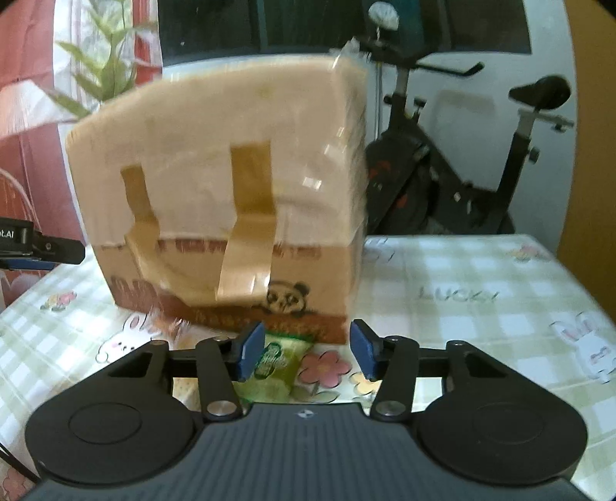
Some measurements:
the point at (x=233, y=48) or the point at (x=321, y=126) farther away:
point at (x=233, y=48)
the point at (x=370, y=212) distance to camera (cm):
141.6
the point at (x=94, y=131) z-depth (cm):
18.3
the point at (x=174, y=138) camera depth (cm):
17.2
distance the point at (x=174, y=138) to the point at (x=343, y=333) (cm):
19.3
estimated 3D distance, the point at (x=321, y=126) to the point at (x=323, y=17) (cm):
167.5
the point at (x=323, y=17) distance to camera (cm):
122.6
